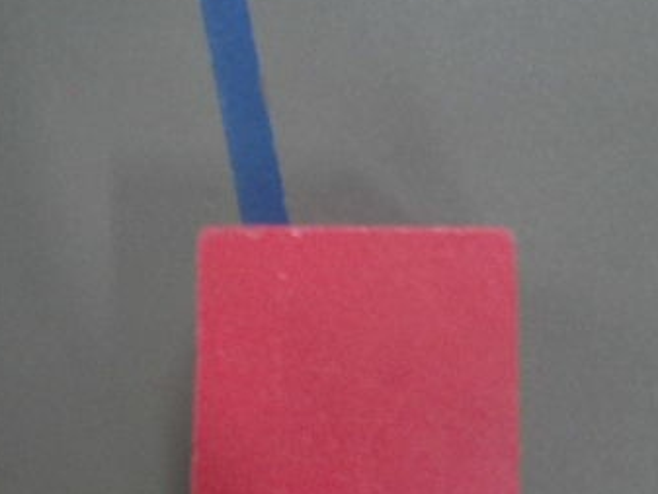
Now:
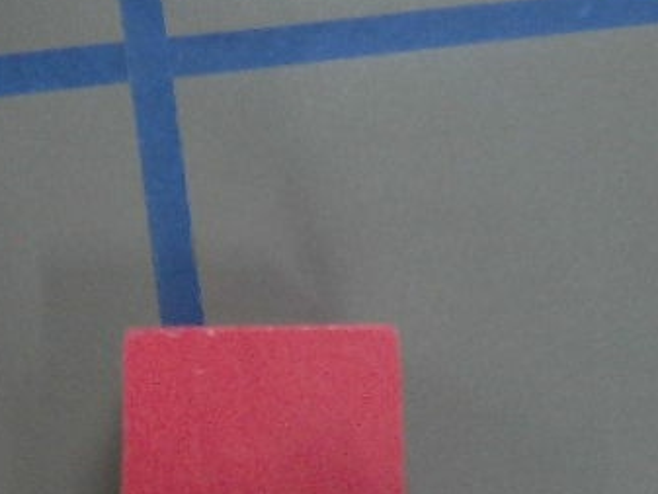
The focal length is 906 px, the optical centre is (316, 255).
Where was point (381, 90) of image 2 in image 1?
out of view
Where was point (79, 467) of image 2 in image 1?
[157, 331]
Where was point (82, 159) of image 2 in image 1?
[138, 3]
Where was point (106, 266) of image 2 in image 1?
[171, 117]
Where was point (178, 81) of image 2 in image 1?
out of view
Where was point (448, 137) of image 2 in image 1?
out of view
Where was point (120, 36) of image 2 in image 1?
out of view
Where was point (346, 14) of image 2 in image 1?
out of view
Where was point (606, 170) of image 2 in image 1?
out of view
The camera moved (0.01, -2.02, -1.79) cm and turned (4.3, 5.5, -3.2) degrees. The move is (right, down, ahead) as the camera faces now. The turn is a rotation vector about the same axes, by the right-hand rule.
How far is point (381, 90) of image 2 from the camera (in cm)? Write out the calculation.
Match in image 1: out of view, so can't triangulate
Estimated depth ≈ 22.5 cm
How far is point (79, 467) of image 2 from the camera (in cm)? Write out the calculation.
Match in image 1: (157, 331)
Lens distortion: small
With the camera's turn undone = (157, 331) rotated by (-4.3, -5.5, 3.2) degrees = (58, 391)
Disparity in y = 391 − 467 = -76 px
Pixels from centre = 391 − 255 = 136 px
Depth = (focal length × move down − pixels from centre × move ahead) / disparity = (906 × (-2.02) − 136 × (-1.79)) / (-76) = (-1830.12 − (-243.44)) / (-76) = -1586.68 / (-76) = 20.9 cm
